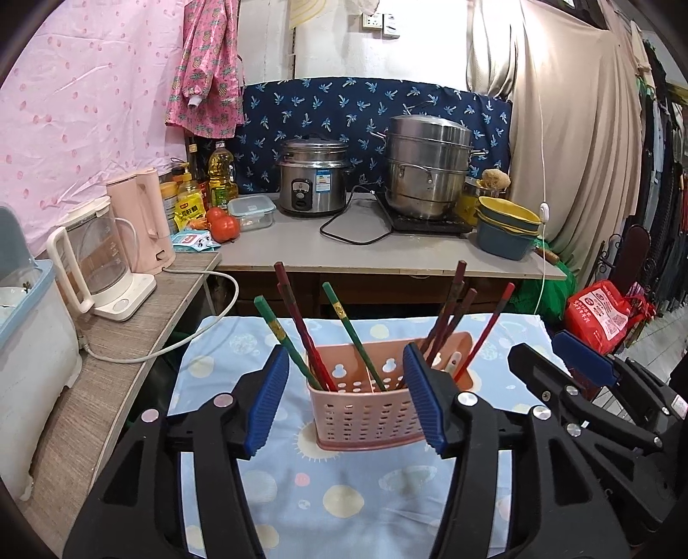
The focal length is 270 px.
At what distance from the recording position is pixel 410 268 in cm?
63.4

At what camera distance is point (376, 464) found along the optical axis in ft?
0.903

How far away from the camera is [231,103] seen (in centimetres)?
79.2

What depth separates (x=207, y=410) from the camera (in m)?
0.070

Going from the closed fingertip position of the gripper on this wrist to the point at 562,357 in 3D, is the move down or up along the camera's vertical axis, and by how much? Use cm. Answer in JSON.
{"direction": "down", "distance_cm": 1.9}

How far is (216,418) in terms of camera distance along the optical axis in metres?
0.067

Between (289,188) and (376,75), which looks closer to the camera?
(289,188)

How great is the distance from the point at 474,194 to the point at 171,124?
1.141m

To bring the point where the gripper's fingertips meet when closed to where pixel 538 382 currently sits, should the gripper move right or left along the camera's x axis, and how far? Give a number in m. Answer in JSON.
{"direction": "right", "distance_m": 0.098}

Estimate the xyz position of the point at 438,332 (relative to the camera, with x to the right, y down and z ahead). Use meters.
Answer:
(0.094, 0.053, 0.248)

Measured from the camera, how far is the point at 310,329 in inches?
19.17

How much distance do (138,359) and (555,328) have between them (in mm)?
1306

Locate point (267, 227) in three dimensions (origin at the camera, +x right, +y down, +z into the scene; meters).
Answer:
(-0.246, -0.163, 0.807)

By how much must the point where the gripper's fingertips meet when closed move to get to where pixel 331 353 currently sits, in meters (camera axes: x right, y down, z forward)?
(-0.014, 0.044, 0.142)

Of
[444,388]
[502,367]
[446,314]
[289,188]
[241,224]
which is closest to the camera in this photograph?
[444,388]

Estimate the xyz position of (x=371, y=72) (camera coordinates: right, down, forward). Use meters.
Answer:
(0.120, -0.912, 0.900)

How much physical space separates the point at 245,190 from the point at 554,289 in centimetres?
139.2

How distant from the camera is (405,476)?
0.258 metres

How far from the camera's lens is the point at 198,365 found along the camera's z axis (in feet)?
1.276

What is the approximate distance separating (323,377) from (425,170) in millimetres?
653

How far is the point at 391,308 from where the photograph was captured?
2.795ft

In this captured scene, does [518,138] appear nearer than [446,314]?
No

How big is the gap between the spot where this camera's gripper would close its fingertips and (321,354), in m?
0.149

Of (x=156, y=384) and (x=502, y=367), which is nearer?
(x=502, y=367)

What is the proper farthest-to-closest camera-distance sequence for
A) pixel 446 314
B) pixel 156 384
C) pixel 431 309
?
pixel 431 309
pixel 156 384
pixel 446 314

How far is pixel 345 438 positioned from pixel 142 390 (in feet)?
1.563

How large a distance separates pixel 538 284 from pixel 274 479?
3.252ft
